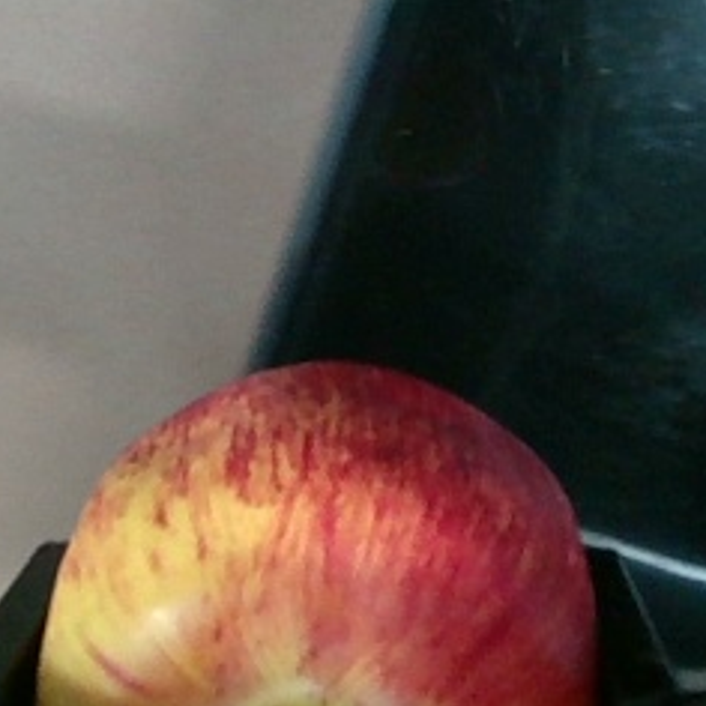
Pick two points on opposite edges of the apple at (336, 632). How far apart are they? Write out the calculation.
Real size ≈ 6.2 cm
Opposite edges: (46, 632), (596, 632)
Apparent size = 596 - 46 = 550 px
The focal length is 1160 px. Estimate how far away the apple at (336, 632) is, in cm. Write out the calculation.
Depth = focal length * real size / apparent size = 1160 * 6.2 / 550 = 13.1 cm
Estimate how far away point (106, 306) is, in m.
0.34
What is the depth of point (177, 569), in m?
0.12
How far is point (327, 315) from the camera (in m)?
0.34
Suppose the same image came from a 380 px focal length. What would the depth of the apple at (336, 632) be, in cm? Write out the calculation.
Depth = focal length * real size / apparent size = 380 * 6.2 / 550 = 4.3 cm
